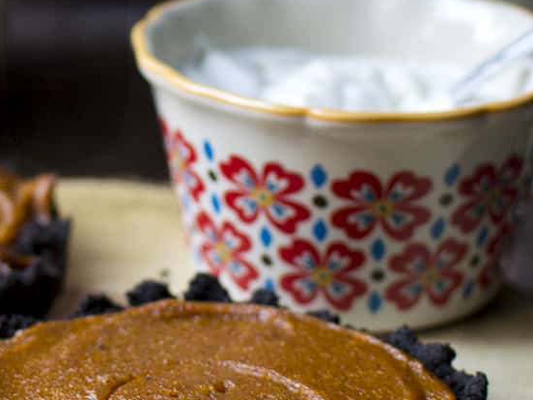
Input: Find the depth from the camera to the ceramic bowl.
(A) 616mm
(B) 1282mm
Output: A
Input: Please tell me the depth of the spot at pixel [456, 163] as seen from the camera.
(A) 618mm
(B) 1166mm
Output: A
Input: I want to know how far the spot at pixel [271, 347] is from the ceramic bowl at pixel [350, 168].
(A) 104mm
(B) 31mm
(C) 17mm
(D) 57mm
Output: D
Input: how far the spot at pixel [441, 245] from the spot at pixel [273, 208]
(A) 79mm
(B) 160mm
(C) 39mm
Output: C
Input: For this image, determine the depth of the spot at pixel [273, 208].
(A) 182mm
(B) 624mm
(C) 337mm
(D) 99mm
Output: B
